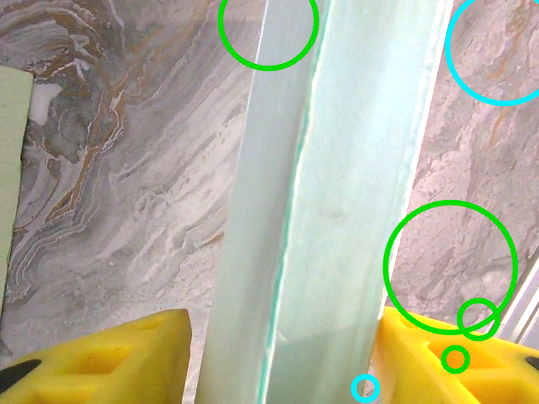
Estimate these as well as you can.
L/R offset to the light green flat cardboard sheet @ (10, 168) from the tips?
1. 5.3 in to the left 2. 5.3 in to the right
1.
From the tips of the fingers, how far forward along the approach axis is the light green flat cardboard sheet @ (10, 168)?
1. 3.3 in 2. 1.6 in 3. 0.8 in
1.
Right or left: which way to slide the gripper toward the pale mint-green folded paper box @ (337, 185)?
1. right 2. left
1.
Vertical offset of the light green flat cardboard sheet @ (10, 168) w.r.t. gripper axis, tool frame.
0.6 in up.
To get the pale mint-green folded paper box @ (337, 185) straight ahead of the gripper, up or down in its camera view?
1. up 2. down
1.
